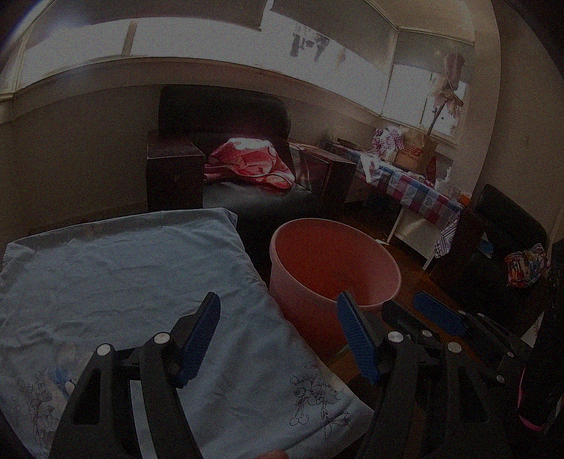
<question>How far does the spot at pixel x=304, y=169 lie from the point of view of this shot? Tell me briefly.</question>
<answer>105.8 centimeters from the camera.</answer>
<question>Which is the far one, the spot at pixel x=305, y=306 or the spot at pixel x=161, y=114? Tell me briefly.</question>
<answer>It would be the spot at pixel x=161, y=114.</answer>
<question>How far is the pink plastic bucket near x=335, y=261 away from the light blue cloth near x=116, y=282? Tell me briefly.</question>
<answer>Estimated: 41.8 centimeters.</answer>
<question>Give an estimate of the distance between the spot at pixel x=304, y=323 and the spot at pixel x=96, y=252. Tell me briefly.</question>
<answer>Somewhere around 36.3 centimeters.</answer>
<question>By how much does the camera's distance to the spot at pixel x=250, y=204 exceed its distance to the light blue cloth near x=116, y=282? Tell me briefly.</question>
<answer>Just about 56.5 centimeters.</answer>
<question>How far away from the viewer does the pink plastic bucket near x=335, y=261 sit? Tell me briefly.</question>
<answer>Close to 46.4 centimeters.</answer>
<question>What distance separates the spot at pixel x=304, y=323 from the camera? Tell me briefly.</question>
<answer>29.5 centimeters from the camera.</answer>
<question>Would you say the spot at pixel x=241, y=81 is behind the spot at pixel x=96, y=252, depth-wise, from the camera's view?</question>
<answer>Yes.</answer>
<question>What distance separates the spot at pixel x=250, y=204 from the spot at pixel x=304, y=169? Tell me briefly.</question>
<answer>I get 40.8 centimeters.</answer>
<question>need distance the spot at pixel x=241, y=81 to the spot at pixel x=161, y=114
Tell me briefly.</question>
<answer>Approximately 55.0 centimeters.</answer>
